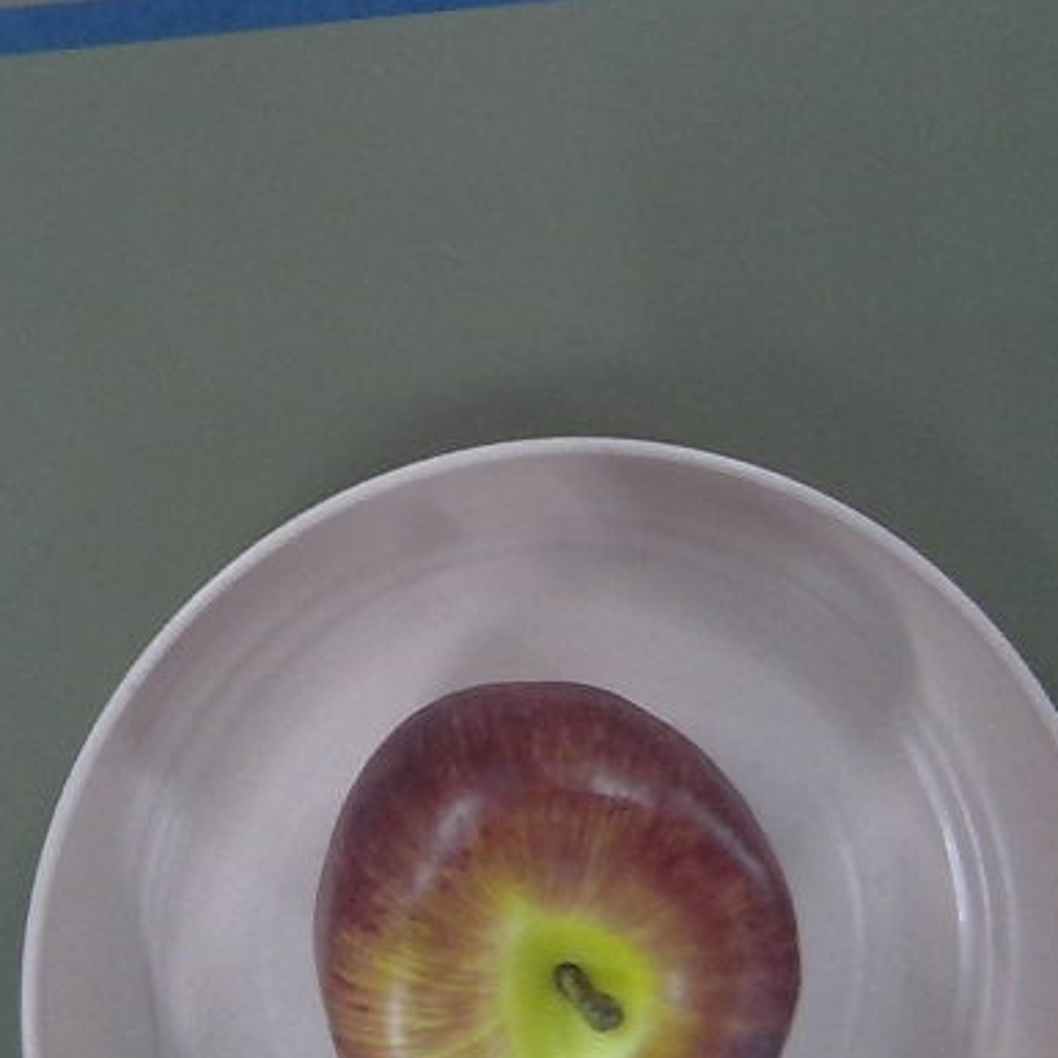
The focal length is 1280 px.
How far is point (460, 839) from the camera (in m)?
0.19
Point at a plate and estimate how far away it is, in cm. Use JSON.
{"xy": [905, 710], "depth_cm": 25.1}
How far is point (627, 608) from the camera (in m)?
0.26
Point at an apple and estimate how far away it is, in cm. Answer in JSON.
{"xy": [561, 941], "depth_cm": 19.0}
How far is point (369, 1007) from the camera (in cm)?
19.1
